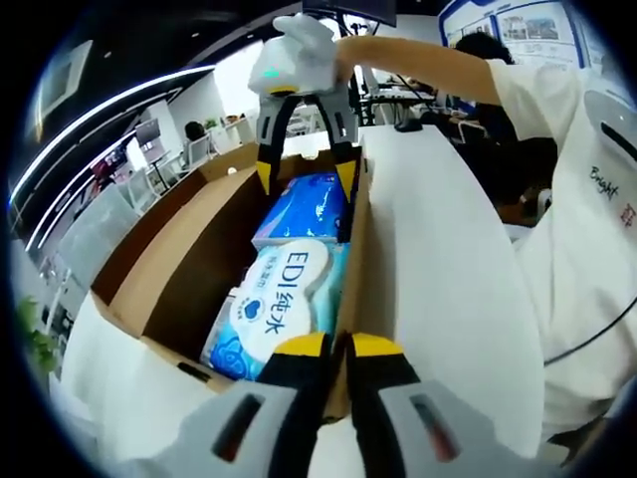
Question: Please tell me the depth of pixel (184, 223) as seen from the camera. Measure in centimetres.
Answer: Roughly 22.2 centimetres.

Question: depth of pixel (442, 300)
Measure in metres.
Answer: Its depth is about 0.184 metres.

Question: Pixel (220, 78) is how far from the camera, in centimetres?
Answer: Roughly 324.1 centimetres from the viewpoint.

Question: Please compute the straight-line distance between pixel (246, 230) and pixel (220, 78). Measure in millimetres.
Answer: Somewhere around 5495 millimetres.

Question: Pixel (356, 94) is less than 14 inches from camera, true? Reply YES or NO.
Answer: NO.

